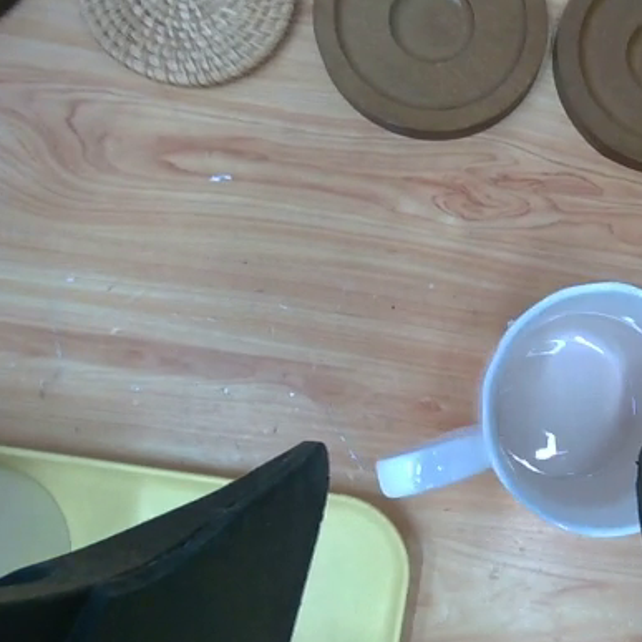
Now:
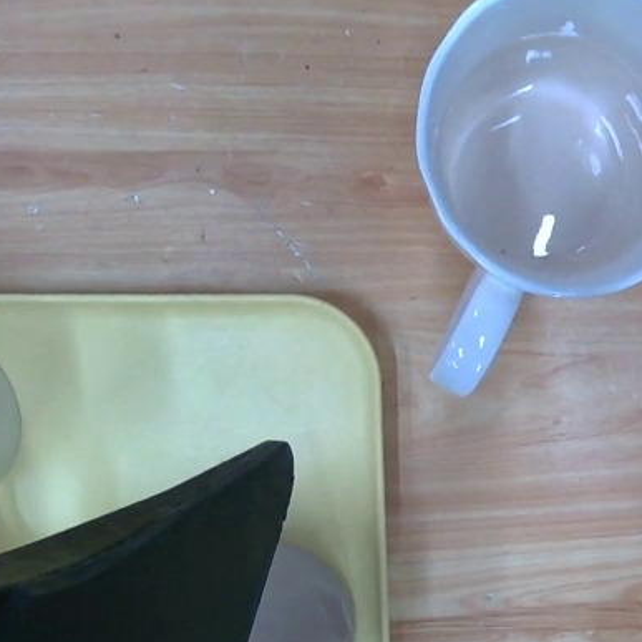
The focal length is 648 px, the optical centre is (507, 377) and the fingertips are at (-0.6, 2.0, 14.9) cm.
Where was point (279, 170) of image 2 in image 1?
[353, 385]
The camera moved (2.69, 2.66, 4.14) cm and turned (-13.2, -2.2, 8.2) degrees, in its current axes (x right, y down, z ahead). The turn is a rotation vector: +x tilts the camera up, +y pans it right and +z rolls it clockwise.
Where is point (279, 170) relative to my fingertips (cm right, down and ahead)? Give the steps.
Same point in image 1: (353, 385)
Lens distortion: small
Corrected for the turn = (353, 385) rotated by (13.2, 2.2, -8.2) degrees = (368, 255)
Parallax in x = 368 - 279 = 89 px
Pixels from centre = 368 - 507 = -139 px
Depth = (focal length × move right - pixels from centre × move ahead) / parallax = (648 × 2.69 - (-139) × 4.14) / 89 = (1743.12 - (-575.46)) / 89 = 2318.58 / 89 = 26.1 cm
Right of the camera = (x - centre x) × depth / focal length = (279 - 507) × 26.1 / 648 = -9.2 cm
Down from the camera = (y - centre y) × depth / focal length = (170 - 377) × 26.1 / 648 = -8.3 cm
From the fingertips = (right, down, depth) - fingertips = (-9.2, -8.3, 26.1) - (-0.6, 2.0, 14.9) = (-8.6, -10.3, 11.2) cm
Between the fingers? no
